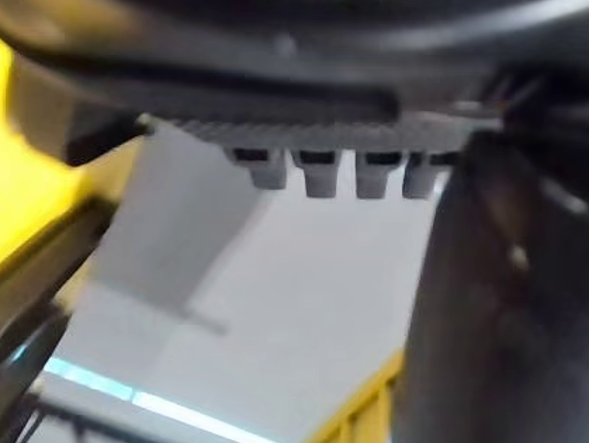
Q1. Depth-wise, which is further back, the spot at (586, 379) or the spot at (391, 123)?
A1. The spot at (391, 123).

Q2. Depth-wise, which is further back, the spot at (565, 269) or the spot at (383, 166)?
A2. The spot at (383, 166).

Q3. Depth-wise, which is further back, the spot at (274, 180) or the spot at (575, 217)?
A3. The spot at (274, 180).

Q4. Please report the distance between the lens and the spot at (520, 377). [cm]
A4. ~4.5 cm.

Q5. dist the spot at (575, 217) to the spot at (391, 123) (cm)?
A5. ~3.3 cm.

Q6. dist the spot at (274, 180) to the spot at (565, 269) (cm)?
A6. ~9.5 cm.

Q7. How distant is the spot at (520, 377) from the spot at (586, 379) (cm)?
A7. ~0.7 cm.

